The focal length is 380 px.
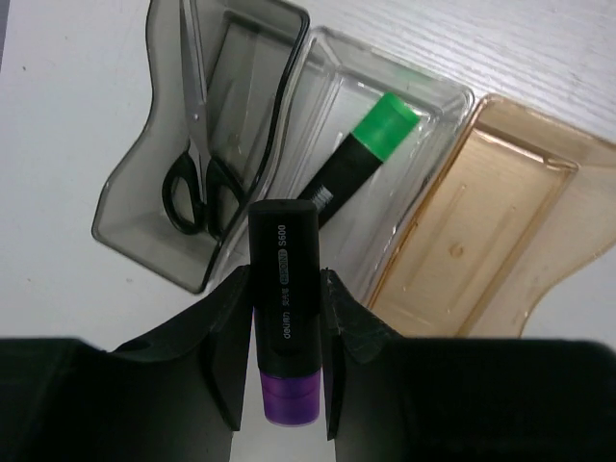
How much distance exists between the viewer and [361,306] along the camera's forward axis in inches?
4.01

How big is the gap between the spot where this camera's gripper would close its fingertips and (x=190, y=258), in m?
0.121

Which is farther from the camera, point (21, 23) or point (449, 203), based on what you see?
point (21, 23)

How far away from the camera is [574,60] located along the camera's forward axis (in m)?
0.202

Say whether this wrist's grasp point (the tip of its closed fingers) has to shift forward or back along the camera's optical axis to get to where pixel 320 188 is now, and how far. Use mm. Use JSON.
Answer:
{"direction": "forward", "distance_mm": 81}

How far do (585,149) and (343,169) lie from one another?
13.7cm

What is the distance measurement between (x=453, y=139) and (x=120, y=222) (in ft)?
0.681

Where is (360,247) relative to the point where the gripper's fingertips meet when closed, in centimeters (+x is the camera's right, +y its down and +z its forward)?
(4.5, -0.8, 10.5)

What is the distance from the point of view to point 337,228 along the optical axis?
0.835ft

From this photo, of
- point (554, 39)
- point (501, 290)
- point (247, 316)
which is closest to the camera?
point (247, 316)

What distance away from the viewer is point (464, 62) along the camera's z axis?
0.705 ft

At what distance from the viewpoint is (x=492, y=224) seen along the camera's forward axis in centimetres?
23.2

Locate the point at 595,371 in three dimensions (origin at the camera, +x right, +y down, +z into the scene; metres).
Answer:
(0.025, 0.012, 0.032)

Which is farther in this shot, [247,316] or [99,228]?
[99,228]

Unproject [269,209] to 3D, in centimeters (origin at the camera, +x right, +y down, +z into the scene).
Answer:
(-1.1, -0.9, 13.2)

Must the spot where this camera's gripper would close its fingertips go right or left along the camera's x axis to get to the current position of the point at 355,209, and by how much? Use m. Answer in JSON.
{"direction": "right", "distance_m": 0.041}

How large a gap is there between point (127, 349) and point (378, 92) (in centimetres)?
20.8

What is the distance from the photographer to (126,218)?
0.802 feet

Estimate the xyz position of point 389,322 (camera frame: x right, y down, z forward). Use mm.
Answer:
(62, 61, 263)

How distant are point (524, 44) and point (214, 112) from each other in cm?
19.0

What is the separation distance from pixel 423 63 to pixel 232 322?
0.196 m

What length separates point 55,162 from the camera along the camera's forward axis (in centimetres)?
30.0

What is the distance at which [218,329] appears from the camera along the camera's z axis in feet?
0.279

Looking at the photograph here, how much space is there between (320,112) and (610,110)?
0.161m

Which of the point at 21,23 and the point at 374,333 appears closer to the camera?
the point at 374,333

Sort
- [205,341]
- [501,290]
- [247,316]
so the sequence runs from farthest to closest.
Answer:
[501,290]
[247,316]
[205,341]

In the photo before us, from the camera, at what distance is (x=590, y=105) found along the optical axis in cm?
20.6
